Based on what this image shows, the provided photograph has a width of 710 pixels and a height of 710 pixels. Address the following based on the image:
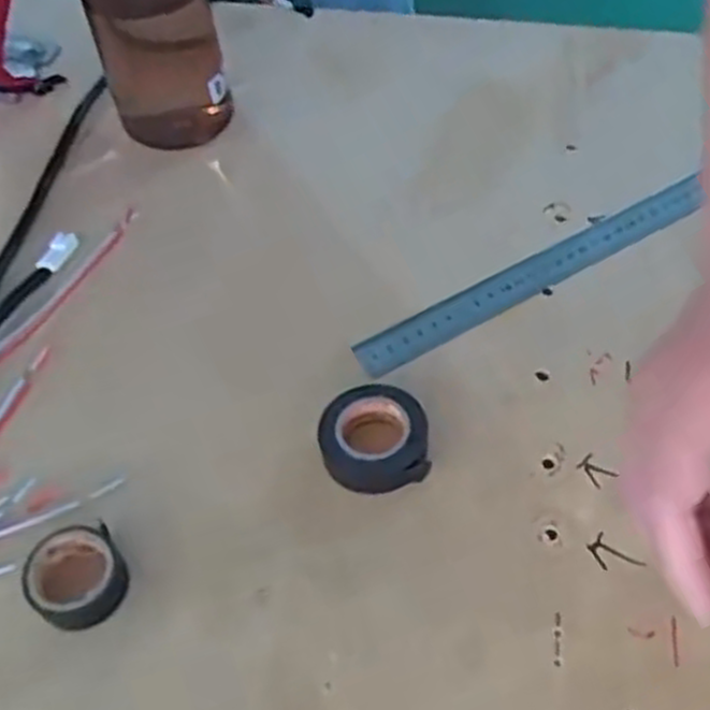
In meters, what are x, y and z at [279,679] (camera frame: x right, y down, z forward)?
(-0.032, 0.140, 0.378)

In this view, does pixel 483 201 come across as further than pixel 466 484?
Yes

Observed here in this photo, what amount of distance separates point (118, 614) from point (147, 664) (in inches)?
1.07

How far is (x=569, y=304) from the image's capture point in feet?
1.63

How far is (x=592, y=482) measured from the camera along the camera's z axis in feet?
1.38

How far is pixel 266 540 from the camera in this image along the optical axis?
421mm

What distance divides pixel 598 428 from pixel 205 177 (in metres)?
0.31

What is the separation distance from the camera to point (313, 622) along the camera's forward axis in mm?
391

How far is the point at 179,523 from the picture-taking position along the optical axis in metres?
0.43

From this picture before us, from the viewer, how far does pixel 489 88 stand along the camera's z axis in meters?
0.60

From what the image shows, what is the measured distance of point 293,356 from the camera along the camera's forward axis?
0.49m

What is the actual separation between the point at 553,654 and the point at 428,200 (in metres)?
0.30

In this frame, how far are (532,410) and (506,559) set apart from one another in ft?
0.28

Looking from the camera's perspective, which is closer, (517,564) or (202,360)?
(517,564)

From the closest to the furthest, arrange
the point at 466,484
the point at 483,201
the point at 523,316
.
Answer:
the point at 466,484, the point at 523,316, the point at 483,201

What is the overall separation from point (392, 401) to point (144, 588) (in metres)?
0.14

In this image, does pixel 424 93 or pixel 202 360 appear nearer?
pixel 202 360

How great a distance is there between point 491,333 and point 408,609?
6.60 inches

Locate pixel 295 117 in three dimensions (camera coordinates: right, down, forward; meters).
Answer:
(-0.042, -0.171, 0.617)

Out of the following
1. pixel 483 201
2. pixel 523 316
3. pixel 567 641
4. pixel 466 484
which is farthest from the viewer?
pixel 483 201

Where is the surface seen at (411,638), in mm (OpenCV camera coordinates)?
(26, 127, 385)

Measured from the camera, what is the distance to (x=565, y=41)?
0.62 meters

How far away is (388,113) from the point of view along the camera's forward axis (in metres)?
0.59
